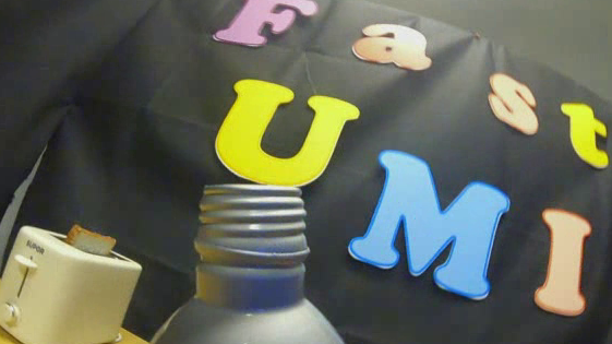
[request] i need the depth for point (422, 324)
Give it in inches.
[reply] Roughly 24.8 in from the viewpoint.
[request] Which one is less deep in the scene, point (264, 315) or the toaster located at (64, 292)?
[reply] Point (264, 315), it seems.
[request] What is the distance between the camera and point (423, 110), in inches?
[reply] Estimated at 35.1 in.
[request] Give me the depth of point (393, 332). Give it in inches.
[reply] It's 24.5 in away.
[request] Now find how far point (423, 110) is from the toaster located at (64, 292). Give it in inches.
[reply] It's about 34.9 in.
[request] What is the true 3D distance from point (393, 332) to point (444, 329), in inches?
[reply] Roughly 4.4 in in a straight line.
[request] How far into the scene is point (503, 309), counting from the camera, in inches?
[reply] The camera is 25.2 in from point (503, 309).
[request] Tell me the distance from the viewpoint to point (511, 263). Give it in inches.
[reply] The depth is 27.2 in.
